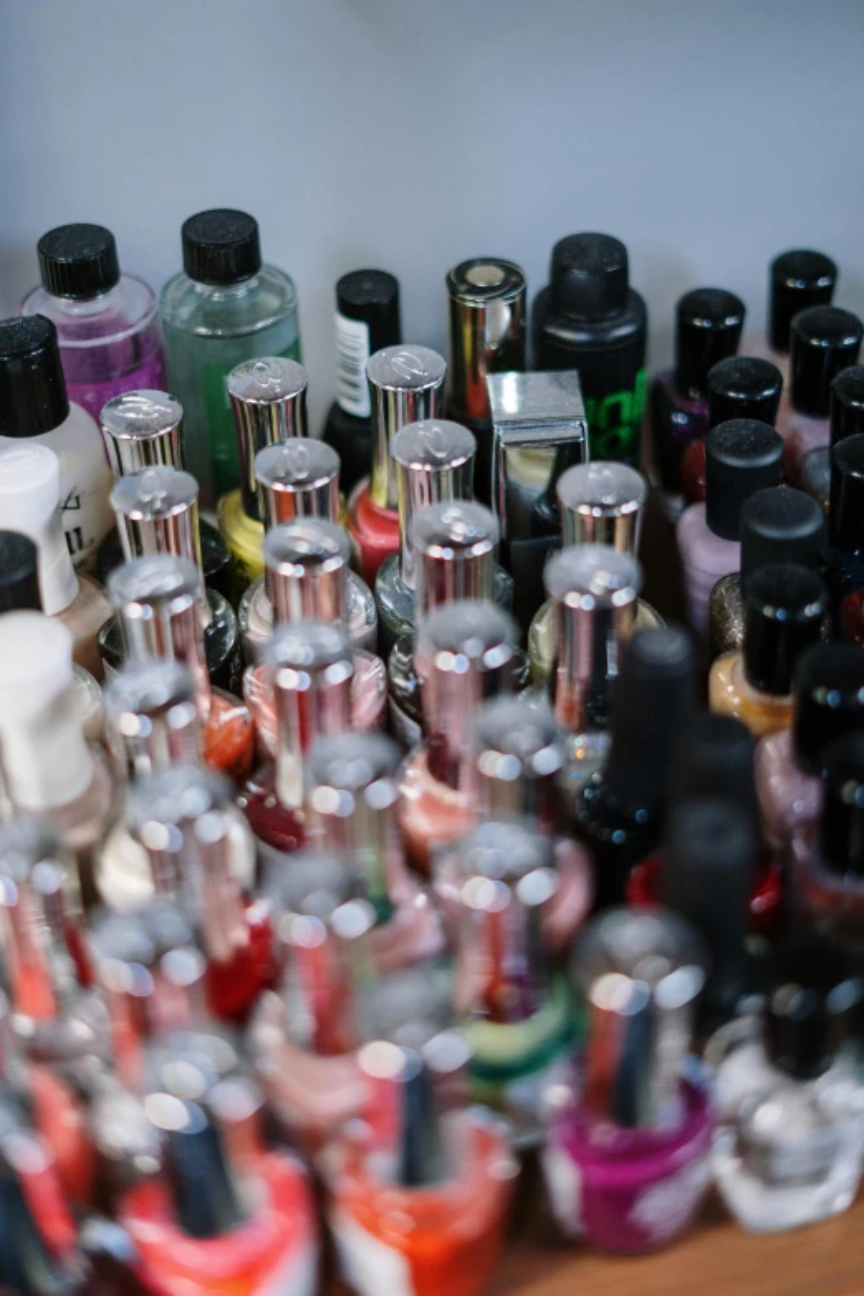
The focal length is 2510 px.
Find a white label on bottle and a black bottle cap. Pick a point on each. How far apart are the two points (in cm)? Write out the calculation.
White label on bottle: pixel (353, 366), depth ≈ 66.5 cm
Black bottle cap: pixel (649, 715), depth ≈ 52.1 cm
Offset across the image ≈ 11.0 cm
Depth offset = 66.5 − 52.1 = 14.4 cm
Straight-line distance = √(offset across the image² + depth offset²) = √(11.0² + 14.4²) = 18.1 cm
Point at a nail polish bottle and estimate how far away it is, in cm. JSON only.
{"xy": [633, 1088], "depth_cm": 50.0}
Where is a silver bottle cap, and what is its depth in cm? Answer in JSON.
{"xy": [638, 1012], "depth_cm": 48.3}
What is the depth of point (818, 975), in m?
0.499
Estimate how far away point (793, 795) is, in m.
0.549
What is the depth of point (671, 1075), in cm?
50.6
